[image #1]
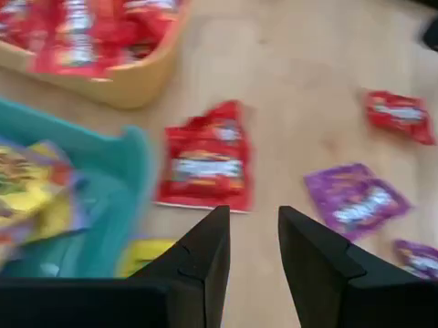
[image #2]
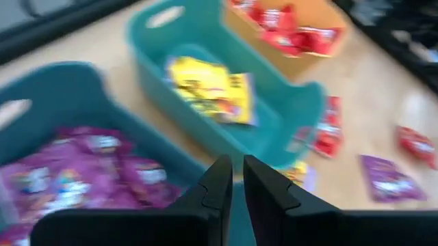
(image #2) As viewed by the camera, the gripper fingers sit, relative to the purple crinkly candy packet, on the right.
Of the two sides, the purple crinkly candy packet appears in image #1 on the right.
